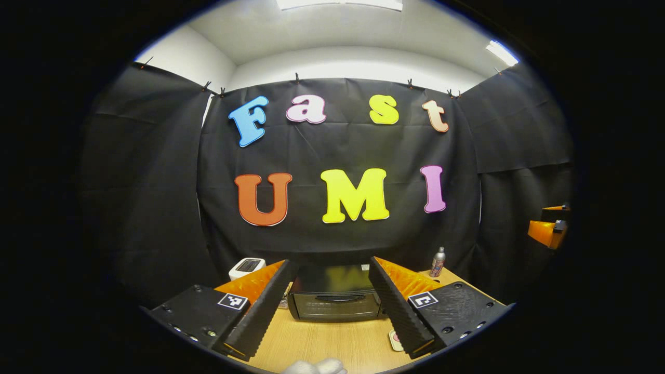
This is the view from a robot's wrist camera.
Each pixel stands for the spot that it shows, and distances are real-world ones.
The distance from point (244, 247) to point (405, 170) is 37 inches.
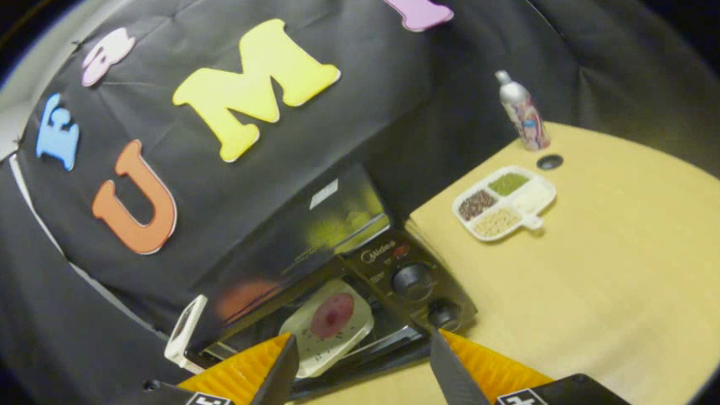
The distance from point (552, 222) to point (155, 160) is 33 inches.
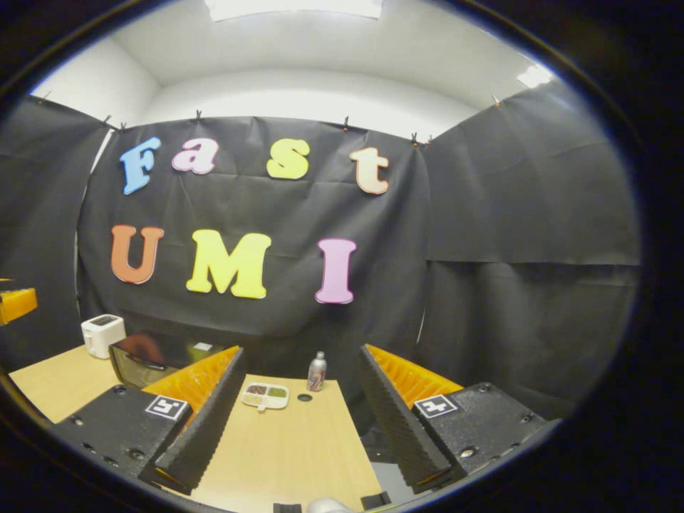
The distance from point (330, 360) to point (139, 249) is 40 inches.
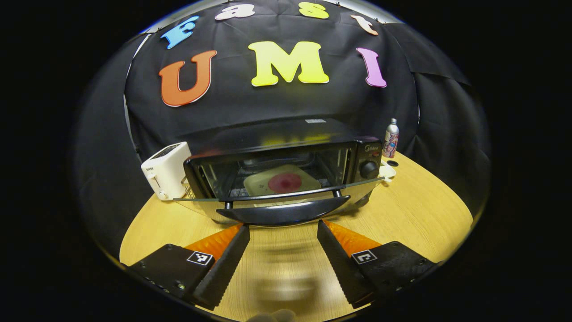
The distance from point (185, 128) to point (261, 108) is 13 inches.
